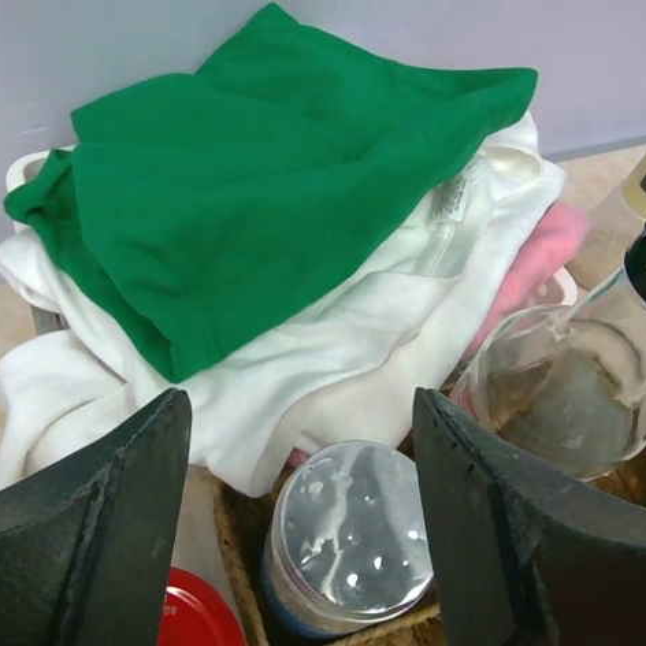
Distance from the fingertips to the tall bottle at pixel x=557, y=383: 9.6 centimeters.
